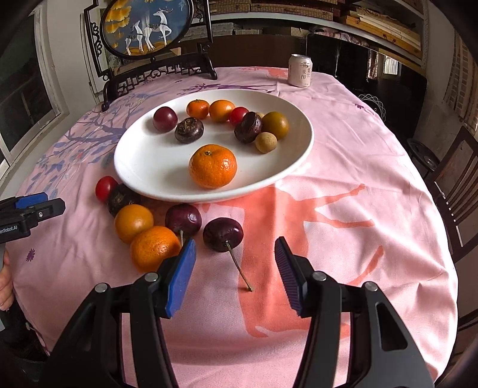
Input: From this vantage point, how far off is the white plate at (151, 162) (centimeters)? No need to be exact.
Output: Somewhere near 22 cm.
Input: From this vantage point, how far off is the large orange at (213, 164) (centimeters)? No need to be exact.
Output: Somewhere near 16 cm.
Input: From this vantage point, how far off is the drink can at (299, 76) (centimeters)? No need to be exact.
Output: Somewhere near 39 cm.
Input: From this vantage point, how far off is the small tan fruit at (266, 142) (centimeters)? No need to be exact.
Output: Somewhere near 20 cm.
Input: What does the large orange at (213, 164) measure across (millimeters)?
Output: I'd estimate 44 mm.
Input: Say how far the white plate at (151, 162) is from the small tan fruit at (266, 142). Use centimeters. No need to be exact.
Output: I get 14 cm.
